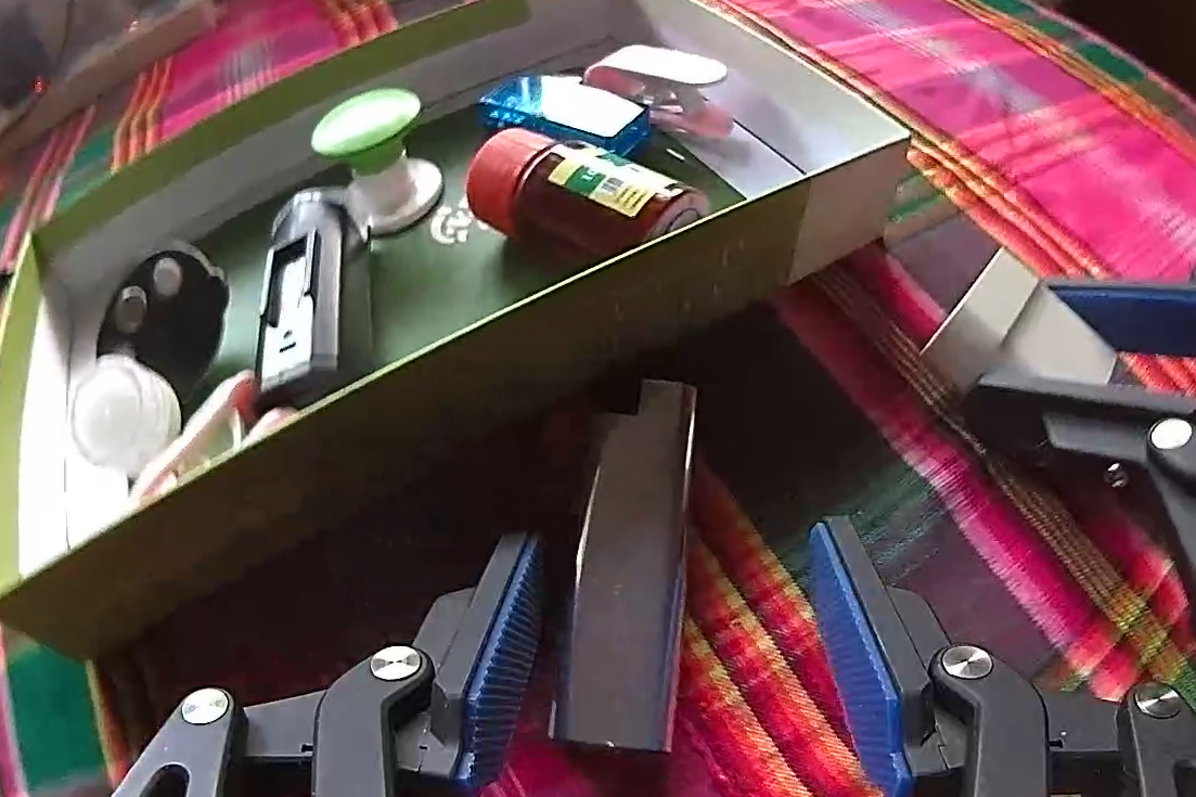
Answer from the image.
Slicing the image top to bottom at a point between the adapter and the dark flat bar, would the adapter be in the left or right half?

Right

Sweeping across the picture rightward, which of the adapter or the dark flat bar gets touched last?

The adapter

Viewing this photo on a small screen that starts at the top and scrolls down, which of the dark flat bar or the adapter comes into view first?

The adapter

